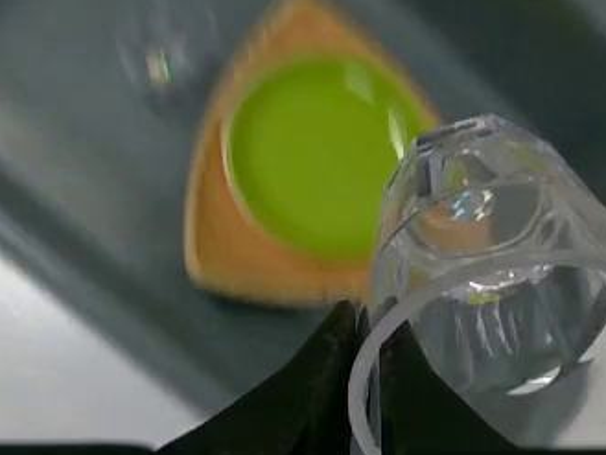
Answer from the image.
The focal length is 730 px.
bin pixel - (x=603, y=46)
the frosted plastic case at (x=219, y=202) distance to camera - Not in this picture.
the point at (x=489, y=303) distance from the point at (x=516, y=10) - 37.3 cm.
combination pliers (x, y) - Not in the image.
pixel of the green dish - (x=317, y=148)
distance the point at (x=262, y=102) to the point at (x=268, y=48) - 3.9 cm.
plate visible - Yes.
